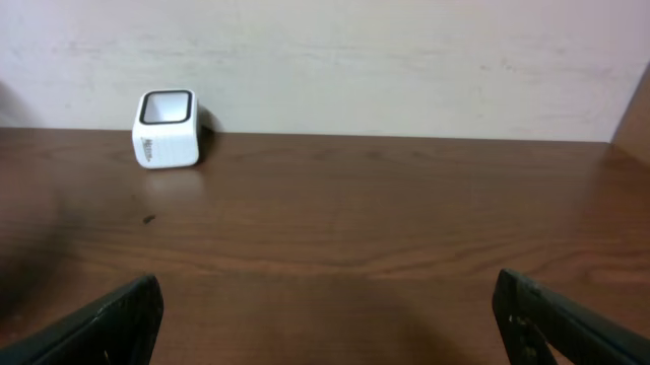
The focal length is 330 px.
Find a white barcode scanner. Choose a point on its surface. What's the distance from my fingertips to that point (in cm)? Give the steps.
Where the fingertips would meet: pixel (321, 302), depth: about 9.5 cm
White barcode scanner: pixel (166, 126), depth: about 46.9 cm
Forward = object depth - fingertip depth = 46.9 - 9.5 = 37.4 cm
Right of the fingertips: about -22.3 cm
Down from the fingertips: about -11.3 cm
Straight-line distance = sqrt(forward^2 + right^2 + down^2) = sqrt(37.4^2 + (-22.3)^2 + (-11.3)^2) = 45.0 cm
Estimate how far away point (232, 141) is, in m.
0.577
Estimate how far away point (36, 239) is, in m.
0.352
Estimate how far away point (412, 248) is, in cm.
35.0
